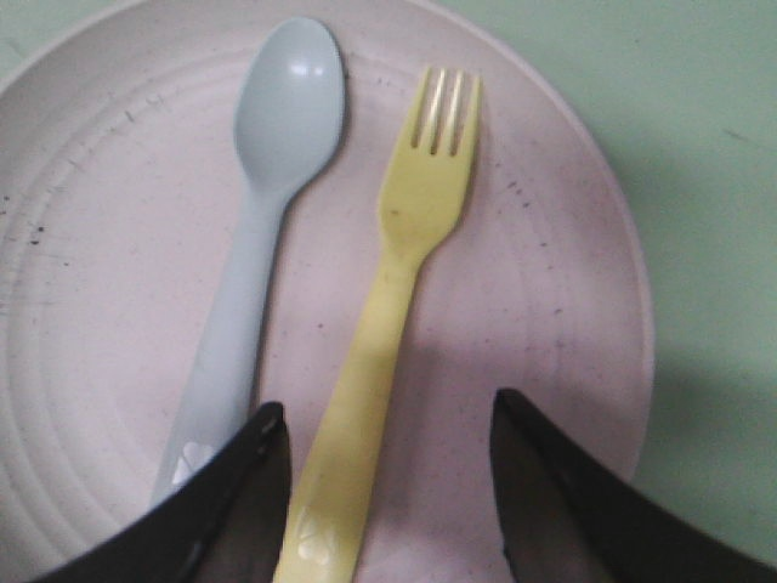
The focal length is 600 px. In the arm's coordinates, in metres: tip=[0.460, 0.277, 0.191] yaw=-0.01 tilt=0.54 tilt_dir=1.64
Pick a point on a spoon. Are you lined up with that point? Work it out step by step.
Spoon: pixel (289, 114)
Where the gripper would land: (408, 423)
Error right in the picture ≈ -0.033 m
Error up in the picture ≈ 0.091 m
Picture right, in the arm's axes = (cos(yaw), sin(yaw)) = (cos(-0.01), sin(-0.01)) = (1.000, -0.010)
Picture up, in the arm's axes = (-sin(yaw), cos(yaw)) = (0.010, 1.000)
Move = error right * picture right + error up * picture up = -0.033 * (1.000, -0.010) + 0.091 * (0.010, 1.000) = (-0.032, 0.091) m
Target = tip + move = (0.460, 0.277) + (-0.032, 0.091) = (0.428, 0.368) m
Length of the move = sqrt((-0.032)^2 + 0.091^2) = 0.096 m
Lined up (within 0.02 m)? 0.096 >= 0.02, so no
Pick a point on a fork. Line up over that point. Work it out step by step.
Fork: pixel (427, 175)
Where the gripper would land: (408, 423)
Error right in the picture ≈ 0.007 m
Error up in the picture ≈ 0.072 m
Picture right, in the arm's axes = (cos(yaw), sin(yaw)) = (cos(-0.01), sin(-0.01)) = (1.000, -0.010)
Picture up, in the arm's axes = (-sin(yaw), cos(yaw)) = (0.010, 1.000)
Move = error right * picture right + error up * picture up = 0.007 * (1.000, -0.010) + 0.072 * (0.010, 1.000) = (0.008, 0.072) m
Target = tip + move = (0.460, 0.277) + (0.008, 0.072) = (0.468, 0.349) m
Length of the move = sqrt(0.008^2 + 0.072^2) = 0.072 m
Already lined up (within 0.02 m)? 0.072 >= 0.02, so no
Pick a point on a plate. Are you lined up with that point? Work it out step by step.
Plate: pixel (119, 170)
Where the gripper would land: (408, 423)
Error right in the picture ≈ -0.084 m
Error up in the picture ≈ 0.076 m
Picture right, in the arm's axes = (cos(yaw), sin(yaw)) = (cos(-0.01), sin(-0.01)) = (1.000, -0.010)
Picture up, in the arm's axes = (-sin(yaw), cos(yaw)) = (0.010, 1.000)
Move = error right * picture right + error up * picture up = -0.084 * (1.000, -0.010) + 0.076 * (0.010, 1.000) = (-0.083, 0.077) m
Target = tip + move = (0.460, 0.277) + (-0.083, 0.077) = (0.377, 0.354) m
Length of the move = sqrt((-0.083)^2 + 0.077^2) = 0.113 m
Lined up (within 0.02 m)? 0.113 >= 0.02, so no
